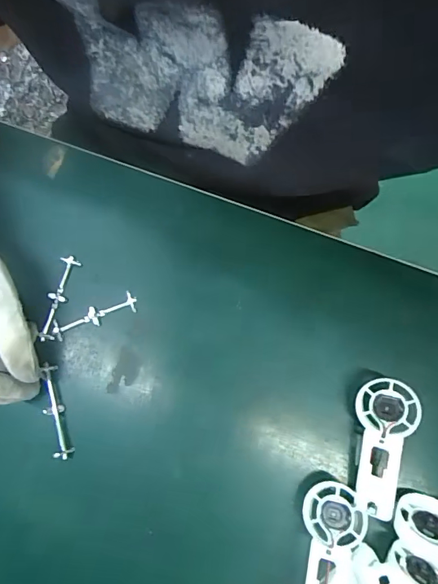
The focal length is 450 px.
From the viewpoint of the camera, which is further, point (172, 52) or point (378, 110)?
point (172, 52)

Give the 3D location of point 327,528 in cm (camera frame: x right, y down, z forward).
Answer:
(7.1, 15.8, 31.5)

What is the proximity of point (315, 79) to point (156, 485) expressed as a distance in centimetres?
29.9

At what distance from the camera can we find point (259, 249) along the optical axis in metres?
0.38

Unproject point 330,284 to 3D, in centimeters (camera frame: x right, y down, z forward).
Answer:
(8.9, -0.7, 38.2)

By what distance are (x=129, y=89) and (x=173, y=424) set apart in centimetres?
29.0

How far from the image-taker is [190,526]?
33.3cm

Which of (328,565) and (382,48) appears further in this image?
(328,565)

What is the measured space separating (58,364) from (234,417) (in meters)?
0.14

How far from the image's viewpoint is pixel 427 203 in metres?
1.28

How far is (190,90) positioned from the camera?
358 mm

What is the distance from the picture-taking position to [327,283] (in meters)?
0.38

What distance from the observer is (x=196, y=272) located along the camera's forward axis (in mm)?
375

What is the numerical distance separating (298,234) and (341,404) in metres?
0.14

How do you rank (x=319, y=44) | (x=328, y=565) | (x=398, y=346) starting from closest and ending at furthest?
(x=319, y=44) < (x=328, y=565) < (x=398, y=346)

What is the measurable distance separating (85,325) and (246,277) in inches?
5.44

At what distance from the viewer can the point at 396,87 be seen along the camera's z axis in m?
0.24

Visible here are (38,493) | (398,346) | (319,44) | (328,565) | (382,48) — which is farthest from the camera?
(398,346)

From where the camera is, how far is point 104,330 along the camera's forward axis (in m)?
0.35

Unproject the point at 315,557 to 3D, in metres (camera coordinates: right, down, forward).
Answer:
(0.061, 0.173, 0.307)

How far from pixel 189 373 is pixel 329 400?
10.8 cm

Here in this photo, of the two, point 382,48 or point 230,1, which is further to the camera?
point 230,1

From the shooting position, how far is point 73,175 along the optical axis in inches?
14.73
